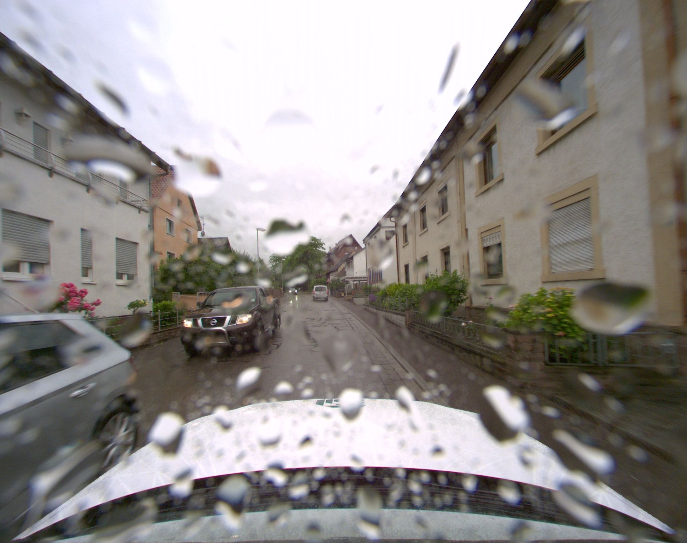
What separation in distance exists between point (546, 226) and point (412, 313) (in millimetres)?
4372

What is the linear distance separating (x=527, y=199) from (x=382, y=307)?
27.8 feet

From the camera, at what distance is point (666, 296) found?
398 cm

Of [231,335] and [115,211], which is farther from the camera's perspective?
[115,211]

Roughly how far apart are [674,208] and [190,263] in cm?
1931

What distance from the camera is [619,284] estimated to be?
4665mm

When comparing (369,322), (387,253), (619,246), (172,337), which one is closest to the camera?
(619,246)

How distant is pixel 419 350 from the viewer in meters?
6.83

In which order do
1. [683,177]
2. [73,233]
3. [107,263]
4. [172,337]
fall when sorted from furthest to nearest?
[107,263] > [73,233] > [172,337] > [683,177]

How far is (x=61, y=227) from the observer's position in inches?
292

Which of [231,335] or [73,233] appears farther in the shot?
[73,233]

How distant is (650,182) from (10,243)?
37.9ft

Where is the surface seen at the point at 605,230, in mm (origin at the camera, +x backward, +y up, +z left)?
(-4902, 628, -4196)

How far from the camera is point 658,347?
3718 mm

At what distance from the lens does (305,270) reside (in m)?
78.3

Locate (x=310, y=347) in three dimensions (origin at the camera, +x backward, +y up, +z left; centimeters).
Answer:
(-758, -195, 86)

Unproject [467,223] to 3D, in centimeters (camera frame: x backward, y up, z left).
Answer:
(-987, 152, -404)

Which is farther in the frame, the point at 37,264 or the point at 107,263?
the point at 107,263

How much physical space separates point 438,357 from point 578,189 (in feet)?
12.8

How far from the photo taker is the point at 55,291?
6.15m

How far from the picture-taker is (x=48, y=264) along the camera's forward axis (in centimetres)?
708

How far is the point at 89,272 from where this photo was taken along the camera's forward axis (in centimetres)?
832

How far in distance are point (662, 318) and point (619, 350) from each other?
745 mm
